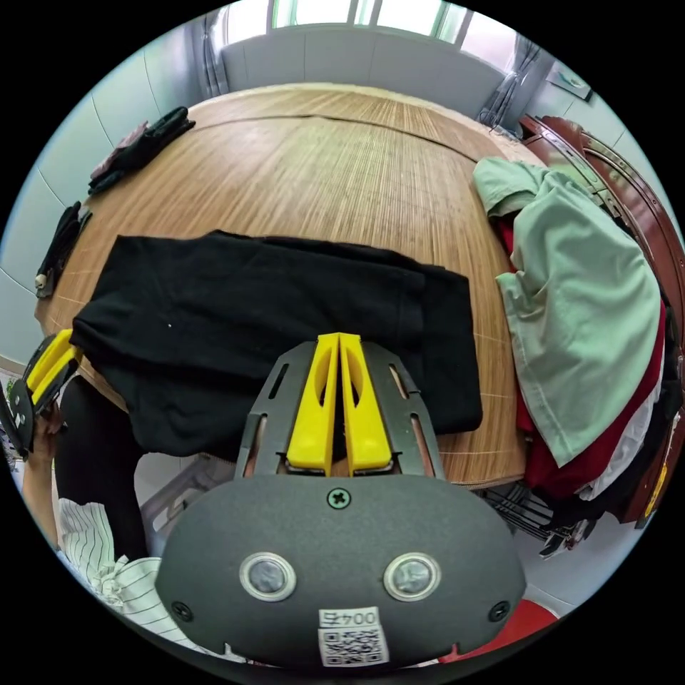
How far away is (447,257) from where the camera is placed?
0.891 ft

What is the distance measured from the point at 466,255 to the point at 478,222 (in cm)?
12.6

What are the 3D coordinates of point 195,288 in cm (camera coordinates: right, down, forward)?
(-18.7, -7.5, 20.5)

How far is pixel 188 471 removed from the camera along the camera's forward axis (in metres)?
0.581

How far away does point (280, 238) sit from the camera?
229 mm

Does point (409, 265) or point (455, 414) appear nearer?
point (455, 414)

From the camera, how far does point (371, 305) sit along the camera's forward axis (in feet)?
0.699

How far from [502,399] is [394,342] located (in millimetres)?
192

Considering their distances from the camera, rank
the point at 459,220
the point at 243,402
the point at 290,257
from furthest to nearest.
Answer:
the point at 459,220 → the point at 290,257 → the point at 243,402

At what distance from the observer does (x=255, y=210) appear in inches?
10.20

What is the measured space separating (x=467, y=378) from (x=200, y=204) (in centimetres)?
51.4

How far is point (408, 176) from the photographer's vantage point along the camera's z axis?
1.038 ft

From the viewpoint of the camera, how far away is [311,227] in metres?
0.259

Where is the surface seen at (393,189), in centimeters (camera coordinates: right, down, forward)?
(9.6, -29.9, 29.9)

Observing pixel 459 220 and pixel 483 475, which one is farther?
pixel 459 220

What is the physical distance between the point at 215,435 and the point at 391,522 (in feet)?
0.641

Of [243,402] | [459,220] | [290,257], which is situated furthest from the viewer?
[459,220]

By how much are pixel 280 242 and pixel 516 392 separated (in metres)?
0.399

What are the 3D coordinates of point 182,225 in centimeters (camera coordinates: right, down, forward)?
(-28.7, -21.8, 24.4)

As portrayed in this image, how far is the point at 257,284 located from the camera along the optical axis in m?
0.217

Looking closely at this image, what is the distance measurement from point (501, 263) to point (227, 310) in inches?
17.95

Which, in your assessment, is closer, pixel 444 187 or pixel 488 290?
pixel 488 290

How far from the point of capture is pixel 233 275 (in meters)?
0.217
